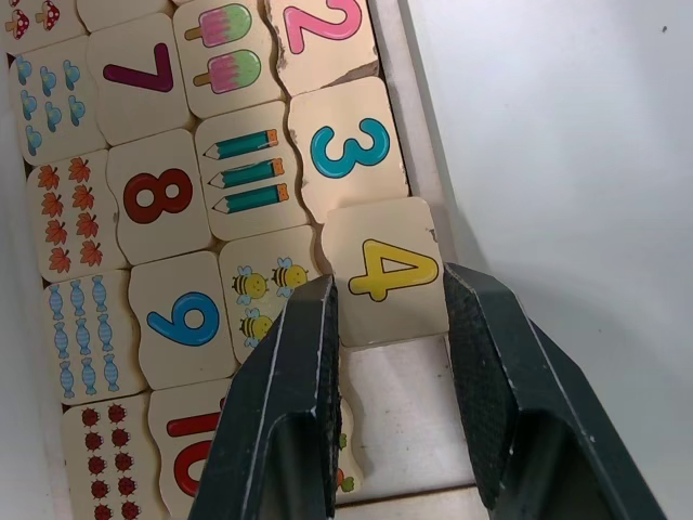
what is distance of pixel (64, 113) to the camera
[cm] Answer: Depth: 12.8 centimetres.
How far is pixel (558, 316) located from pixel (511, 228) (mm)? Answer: It comes to 25 millimetres.
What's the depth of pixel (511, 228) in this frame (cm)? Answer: 10.9 centimetres or so.
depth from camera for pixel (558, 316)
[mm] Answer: I'd say 107 millimetres.
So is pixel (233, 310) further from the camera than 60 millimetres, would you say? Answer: Yes.
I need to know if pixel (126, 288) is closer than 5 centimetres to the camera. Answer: No.
